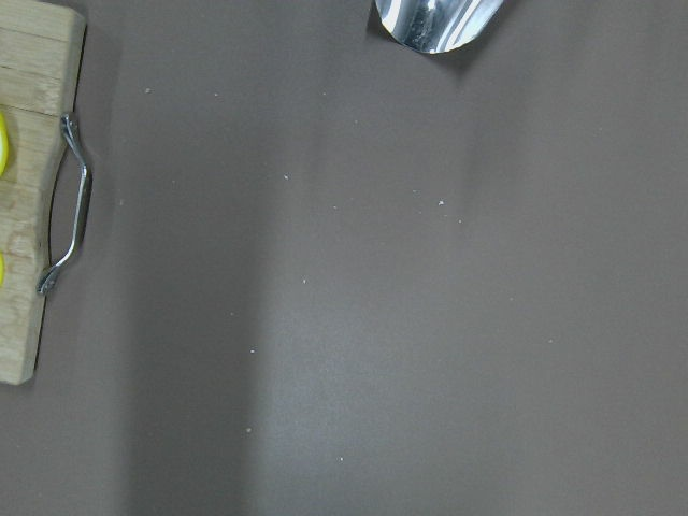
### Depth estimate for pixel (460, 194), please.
Close to 0.328 metres.

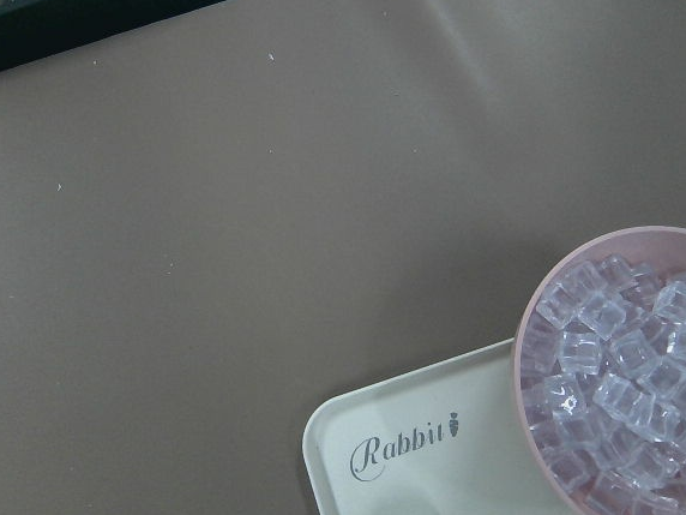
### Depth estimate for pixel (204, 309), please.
Close to 0.439 metres.

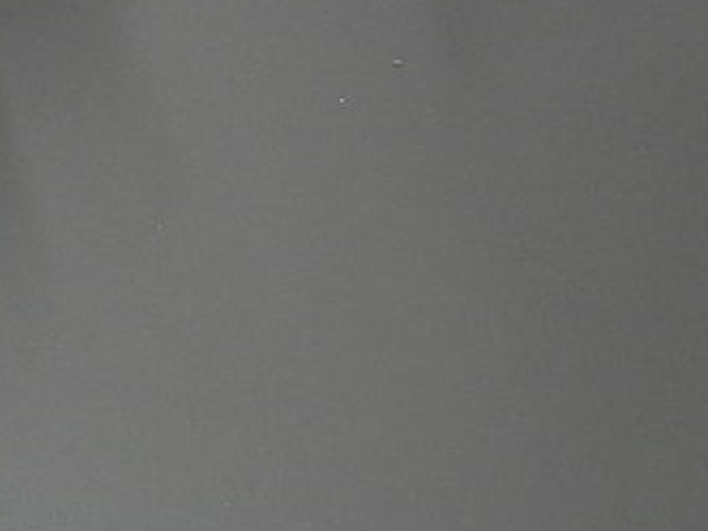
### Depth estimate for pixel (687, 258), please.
Close to 0.341 metres.

